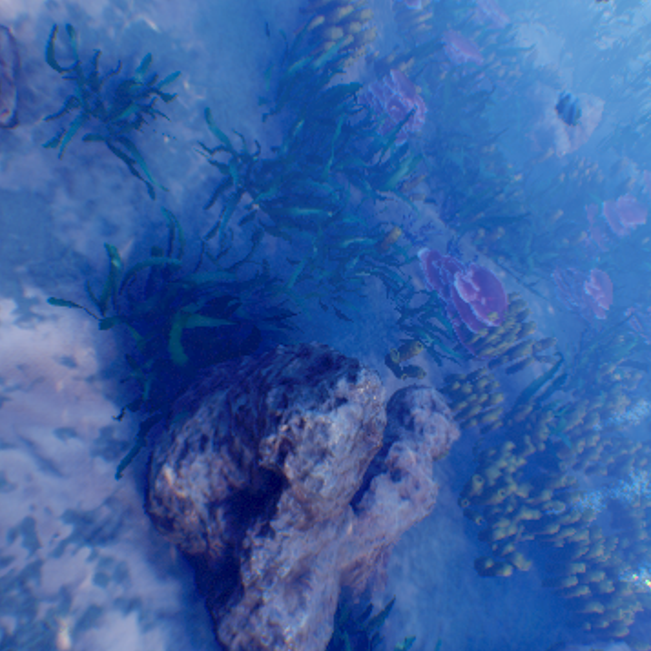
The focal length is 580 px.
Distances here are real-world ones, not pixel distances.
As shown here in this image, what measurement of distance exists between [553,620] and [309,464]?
546 cm

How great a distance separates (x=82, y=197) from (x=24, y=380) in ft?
7.00

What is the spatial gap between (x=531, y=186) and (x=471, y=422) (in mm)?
6554

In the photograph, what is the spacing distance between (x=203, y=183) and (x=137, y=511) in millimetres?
3952

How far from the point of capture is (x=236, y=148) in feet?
25.2

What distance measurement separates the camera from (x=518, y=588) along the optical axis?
760 centimetres

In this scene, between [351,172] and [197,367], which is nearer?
[197,367]

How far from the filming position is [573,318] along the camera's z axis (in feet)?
37.0

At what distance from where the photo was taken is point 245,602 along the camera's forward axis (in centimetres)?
461

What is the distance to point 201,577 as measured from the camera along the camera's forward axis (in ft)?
16.8

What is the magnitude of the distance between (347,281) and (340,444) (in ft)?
13.3

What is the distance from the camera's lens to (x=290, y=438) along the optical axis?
14.5 feet

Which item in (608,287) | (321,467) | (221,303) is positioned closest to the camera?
(321,467)

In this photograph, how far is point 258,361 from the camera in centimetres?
565

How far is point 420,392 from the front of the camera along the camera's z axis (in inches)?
253

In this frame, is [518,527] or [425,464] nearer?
[425,464]

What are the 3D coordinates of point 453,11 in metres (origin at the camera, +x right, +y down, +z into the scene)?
(2.51, -6.09, 11.24)

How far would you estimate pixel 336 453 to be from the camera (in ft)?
14.7

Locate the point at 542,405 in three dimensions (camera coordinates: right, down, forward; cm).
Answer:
(367, 135, 956)

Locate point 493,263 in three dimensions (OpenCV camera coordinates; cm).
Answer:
(310, -114, 1052)

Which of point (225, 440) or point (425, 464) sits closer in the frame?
point (225, 440)

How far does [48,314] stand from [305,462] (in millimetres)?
2952

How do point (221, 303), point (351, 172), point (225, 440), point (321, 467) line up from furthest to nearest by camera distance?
point (351, 172), point (221, 303), point (225, 440), point (321, 467)
